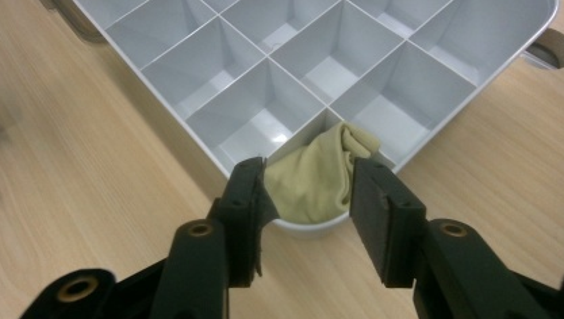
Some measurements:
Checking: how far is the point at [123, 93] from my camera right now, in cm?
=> Its depth is about 28.9 cm.
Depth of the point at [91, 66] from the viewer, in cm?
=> 30.6 cm from the camera.
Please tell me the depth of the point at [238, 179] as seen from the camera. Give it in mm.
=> Looks like 88 mm.
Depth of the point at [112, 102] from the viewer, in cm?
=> 28.7 cm.
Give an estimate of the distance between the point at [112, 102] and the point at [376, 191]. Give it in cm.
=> That's roughly 28.9 cm.
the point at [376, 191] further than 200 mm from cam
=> no
